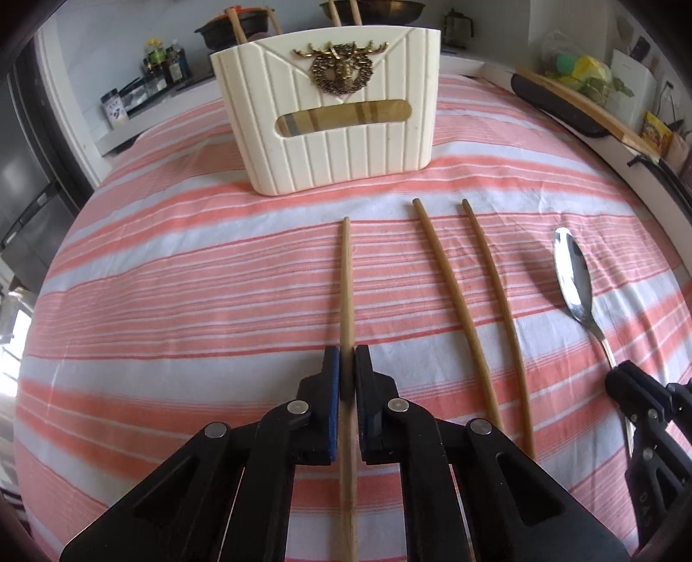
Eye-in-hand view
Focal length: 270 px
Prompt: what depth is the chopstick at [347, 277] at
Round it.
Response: around 0.15 meters

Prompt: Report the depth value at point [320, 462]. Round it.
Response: around 0.07 meters

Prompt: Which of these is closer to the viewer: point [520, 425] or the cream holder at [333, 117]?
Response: point [520, 425]

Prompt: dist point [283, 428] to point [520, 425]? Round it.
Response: around 0.11 meters

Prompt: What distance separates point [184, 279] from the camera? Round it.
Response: around 0.16 meters

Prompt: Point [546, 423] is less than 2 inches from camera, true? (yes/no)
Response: no

